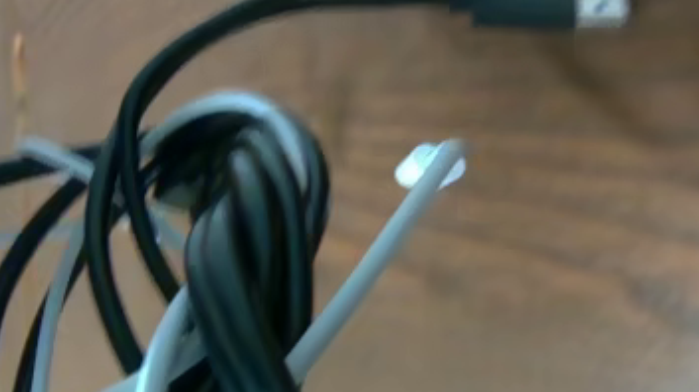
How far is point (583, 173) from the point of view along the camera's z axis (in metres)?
0.173

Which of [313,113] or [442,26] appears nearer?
[442,26]

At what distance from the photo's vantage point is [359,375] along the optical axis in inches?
10.20

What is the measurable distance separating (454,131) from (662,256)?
0.085 metres

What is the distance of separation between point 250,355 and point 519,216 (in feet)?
0.420

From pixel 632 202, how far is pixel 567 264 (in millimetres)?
27

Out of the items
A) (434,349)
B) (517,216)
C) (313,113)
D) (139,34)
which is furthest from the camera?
(139,34)

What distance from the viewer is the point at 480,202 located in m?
0.206

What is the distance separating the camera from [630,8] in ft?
0.535

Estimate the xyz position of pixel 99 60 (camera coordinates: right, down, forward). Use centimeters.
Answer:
(-19.2, -10.5, 54.8)

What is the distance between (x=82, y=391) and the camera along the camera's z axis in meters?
0.612

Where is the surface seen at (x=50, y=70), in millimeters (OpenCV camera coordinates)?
(-285, -119, 682)

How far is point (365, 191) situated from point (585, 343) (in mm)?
113

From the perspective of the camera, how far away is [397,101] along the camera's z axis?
0.793 ft

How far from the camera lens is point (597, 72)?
17.1cm

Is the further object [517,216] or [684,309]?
[517,216]

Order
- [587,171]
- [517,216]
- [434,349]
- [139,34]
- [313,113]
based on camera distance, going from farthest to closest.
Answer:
[139,34]
[313,113]
[434,349]
[517,216]
[587,171]

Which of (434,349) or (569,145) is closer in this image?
(569,145)

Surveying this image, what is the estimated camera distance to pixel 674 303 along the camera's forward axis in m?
0.149

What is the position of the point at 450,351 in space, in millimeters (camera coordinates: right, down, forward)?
(35, 54, 216)

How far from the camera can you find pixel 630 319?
0.159 meters

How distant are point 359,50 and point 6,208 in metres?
0.662

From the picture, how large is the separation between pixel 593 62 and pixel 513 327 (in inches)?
3.22
